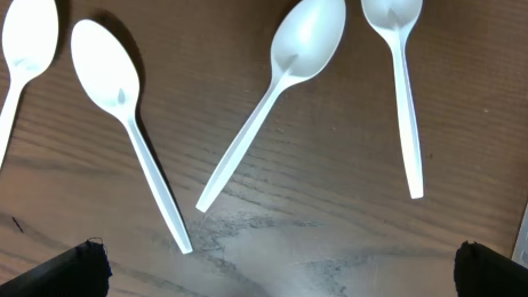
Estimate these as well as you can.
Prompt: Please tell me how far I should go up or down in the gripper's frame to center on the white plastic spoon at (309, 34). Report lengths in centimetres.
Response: up by 2.5 cm

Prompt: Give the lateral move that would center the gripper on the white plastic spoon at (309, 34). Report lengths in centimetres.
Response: right by 2.0 cm

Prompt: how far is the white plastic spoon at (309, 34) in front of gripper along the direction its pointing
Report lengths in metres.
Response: 0.161 m

